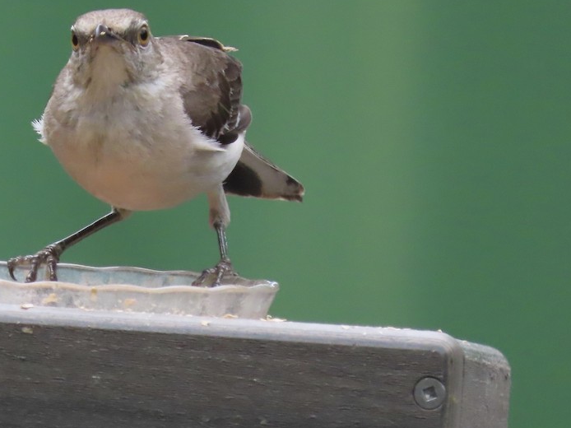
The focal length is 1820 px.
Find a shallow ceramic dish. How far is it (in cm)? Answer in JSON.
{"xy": [64, 287], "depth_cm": 53.1}
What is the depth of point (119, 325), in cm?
49.4
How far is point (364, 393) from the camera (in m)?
0.491
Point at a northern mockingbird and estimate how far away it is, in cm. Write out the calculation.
Location: (152, 128)
Endpoints: (72, 51), (232, 270)
Apparent size = √((232 − 72)² + (270 − 51)²) = 271 px
Actual size ≈ 9.8 cm
Distance from the camera = focal length × actual size ÷ apparent size = 1820 × 9.8 ÷ 271 = 65.8 cm
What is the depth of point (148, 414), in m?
0.492
